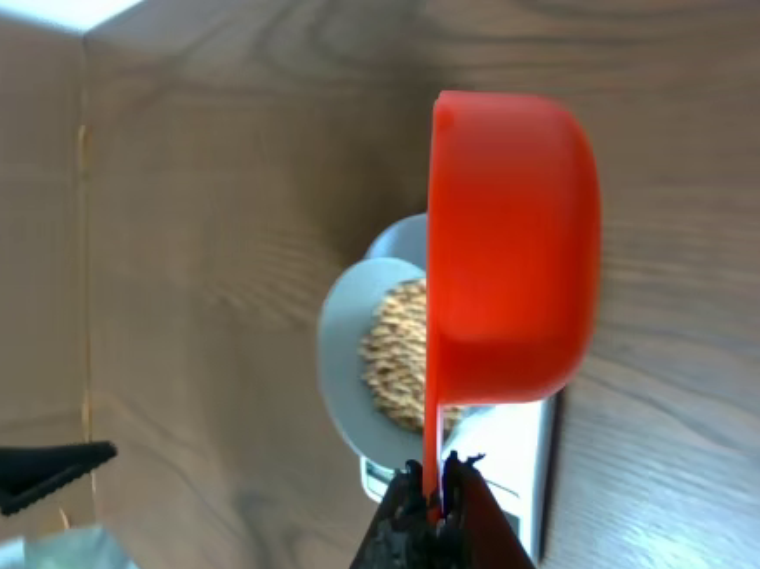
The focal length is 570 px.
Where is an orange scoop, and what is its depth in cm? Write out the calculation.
Location: (513, 263)
Endpoints: (428, 293), (595, 297)
Span in pixels = sqrt((595 - 428)**2 + (297 - 293)**2) = 167 px
True span ~ 2.8 cm
Distance from the camera = focal length * true span / span in pixels = 570 * 2.8 / 167 = 9.6 cm
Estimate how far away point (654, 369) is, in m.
0.293
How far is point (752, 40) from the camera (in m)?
0.253
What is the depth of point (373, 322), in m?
0.363
